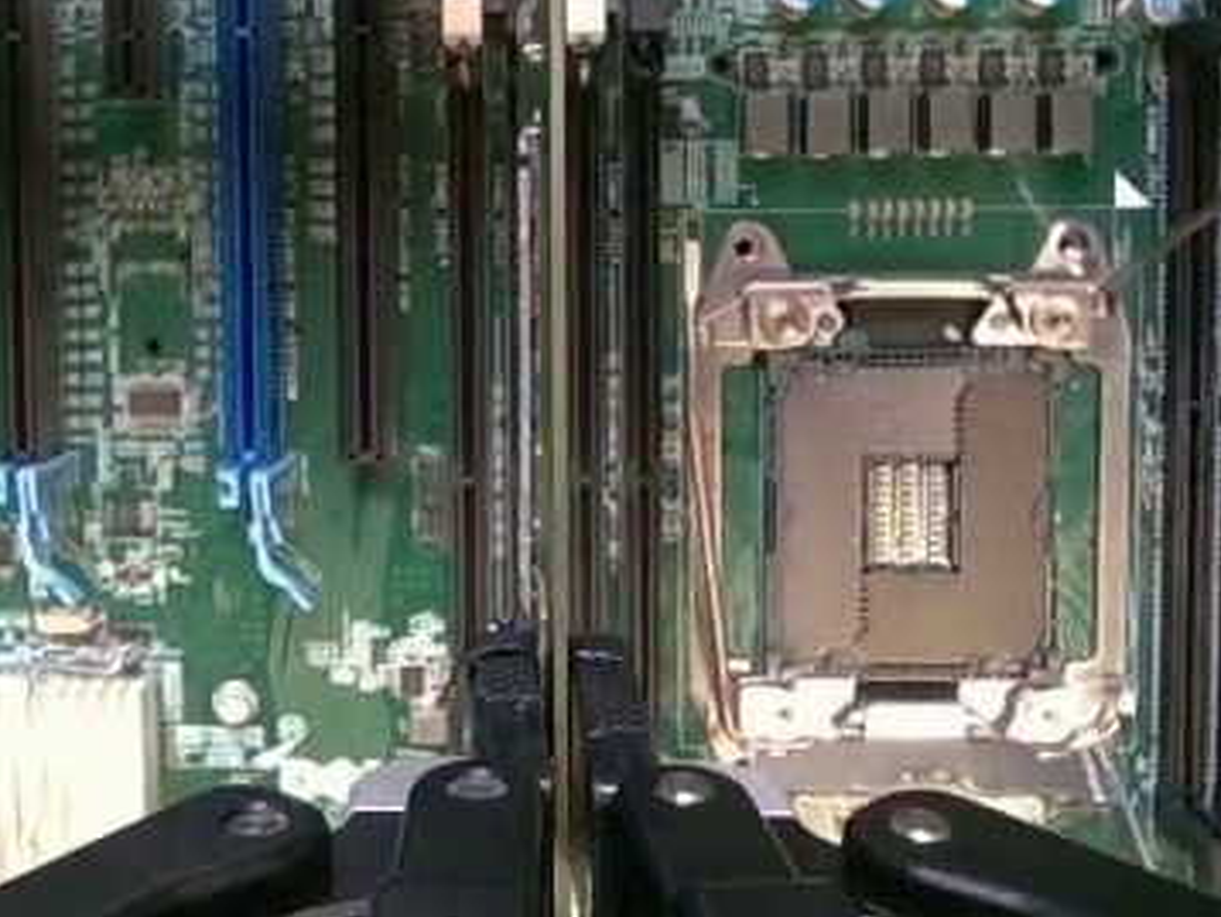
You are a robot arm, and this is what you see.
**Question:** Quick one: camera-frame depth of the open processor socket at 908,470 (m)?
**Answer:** 0.236 m

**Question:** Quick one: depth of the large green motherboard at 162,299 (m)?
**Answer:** 0.245 m

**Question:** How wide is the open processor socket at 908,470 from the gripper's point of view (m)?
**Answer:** 0.076 m

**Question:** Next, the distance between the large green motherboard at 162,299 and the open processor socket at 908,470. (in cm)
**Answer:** 13.6 cm

